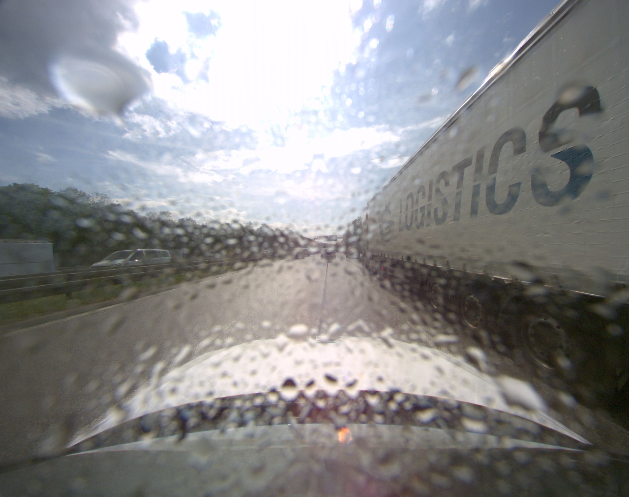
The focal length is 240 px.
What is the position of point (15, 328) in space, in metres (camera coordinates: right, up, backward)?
(-6.65, -1.77, -5.17)

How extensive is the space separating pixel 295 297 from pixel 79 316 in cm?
527

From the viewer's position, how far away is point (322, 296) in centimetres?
752

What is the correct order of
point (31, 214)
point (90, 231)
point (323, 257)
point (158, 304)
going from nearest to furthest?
point (158, 304)
point (323, 257)
point (31, 214)
point (90, 231)

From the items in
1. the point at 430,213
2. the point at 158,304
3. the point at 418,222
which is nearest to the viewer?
the point at 430,213

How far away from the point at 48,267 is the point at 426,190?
24.8 m

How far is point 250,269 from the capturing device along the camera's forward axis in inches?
715

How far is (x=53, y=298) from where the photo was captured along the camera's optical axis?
22.9 ft

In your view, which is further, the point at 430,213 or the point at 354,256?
the point at 354,256

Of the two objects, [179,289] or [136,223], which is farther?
[136,223]

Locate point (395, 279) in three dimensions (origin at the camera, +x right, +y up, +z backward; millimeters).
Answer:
(3310, -1381, -10141)

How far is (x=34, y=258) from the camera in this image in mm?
16083

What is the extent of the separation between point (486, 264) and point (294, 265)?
18.9 metres

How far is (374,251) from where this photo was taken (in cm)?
1114

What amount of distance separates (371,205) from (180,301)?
9034mm

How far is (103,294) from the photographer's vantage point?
745 cm

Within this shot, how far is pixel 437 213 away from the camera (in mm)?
4926

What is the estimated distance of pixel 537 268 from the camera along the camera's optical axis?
104 inches

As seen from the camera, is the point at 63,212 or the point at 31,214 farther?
the point at 63,212

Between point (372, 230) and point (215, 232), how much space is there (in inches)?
2891

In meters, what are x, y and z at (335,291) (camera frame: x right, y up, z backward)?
(0.57, -1.56, -8.44)

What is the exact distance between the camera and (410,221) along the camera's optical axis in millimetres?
6463

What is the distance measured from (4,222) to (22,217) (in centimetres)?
467
